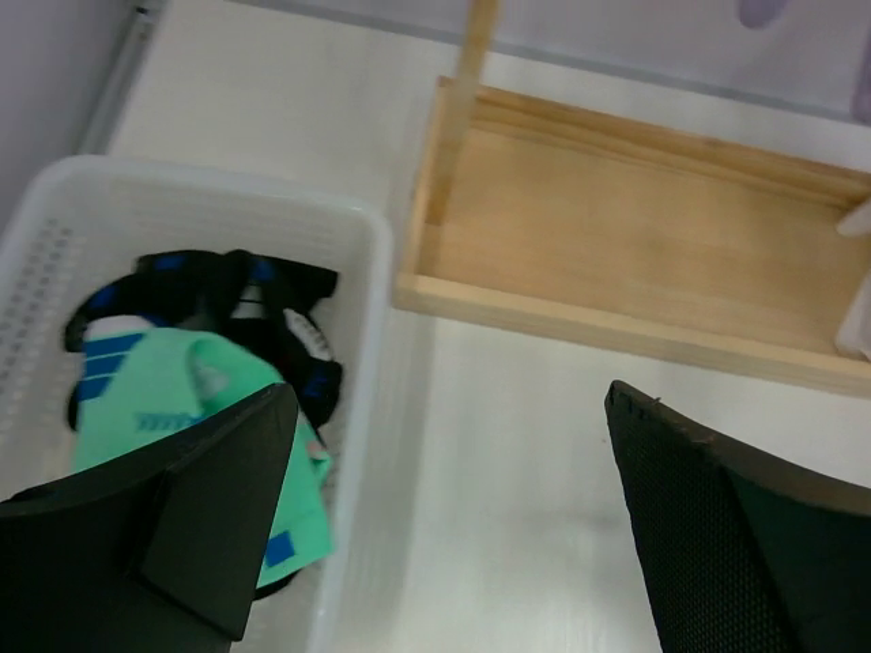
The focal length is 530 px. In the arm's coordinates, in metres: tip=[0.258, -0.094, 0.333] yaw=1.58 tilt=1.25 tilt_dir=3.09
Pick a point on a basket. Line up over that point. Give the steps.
Basket: at (204, 191)
Where the gripper would land: (388, 489)
Offset right in the image ~ -0.154 m
Offset up in the image ~ 0.211 m
Image right, in the arm's axes = (cos(yaw), sin(yaw)) = (cos(1.58), sin(1.58)) = (-0.009, 1.000)
Image up, in the arm's axes = (-sin(yaw), cos(yaw)) = (-1.000, -0.009)
Move = offset right * image right + offset up * image up = -0.154 * (-0.009, 1.000) + 0.211 * (-1.000, -0.009) = (-0.210, -0.156) m
Target = tip + move = (0.258, -0.094) + (-0.210, -0.156) = (0.048, -0.250) m
Distance to move = sqrt((-0.210)**2 + (-0.156)**2) = 0.262 m
Already lined up (within 0.02 m)? 0.262 >= 0.02, so no
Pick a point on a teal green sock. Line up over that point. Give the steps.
Teal green sock: at (191, 408)
Where the gripper would land: (388, 489)
Offset right in the image ~ -0.127 m
Offset up in the image ~ 0.035 m
Image right, in the arm's axes = (cos(yaw), sin(yaw)) = (cos(1.58), sin(1.58)) = (-0.009, 1.000)
Image up, in the arm's axes = (-sin(yaw), cos(yaw)) = (-1.000, -0.009)
Move = offset right * image right + offset up * image up = -0.127 * (-0.009, 1.000) + 0.035 * (-1.000, -0.009) = (-0.034, -0.127) m
Target = tip + move = (0.258, -0.094) + (-0.034, -0.127) = (0.224, -0.221) m
Distance to move = sqrt((-0.034)**2 + (-0.127)**2) = 0.131 m
Already lined up (within 0.02 m)? 0.131 >= 0.02, so no
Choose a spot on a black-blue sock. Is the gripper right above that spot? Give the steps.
Black-blue sock: at (282, 287)
Where the gripper would land: (388, 489)
Offset right in the image ~ -0.085 m
Offset up in the image ~ 0.127 m
Image right, in the arm's axes = (cos(yaw), sin(yaw)) = (cos(1.58), sin(1.58)) = (-0.009, 1.000)
Image up, in the arm's axes = (-sin(yaw), cos(yaw)) = (-1.000, -0.009)
Move = offset right * image right + offset up * image up = -0.085 * (-0.009, 1.000) + 0.127 * (-1.000, -0.009) = (-0.126, -0.086) m
Target = tip + move = (0.258, -0.094) + (-0.126, -0.086) = (0.132, -0.180) m
Distance to move = sqrt((-0.126)**2 + (-0.086)**2) = 0.153 m
Lined up (within 0.02 m)? 0.153 >= 0.02, so no
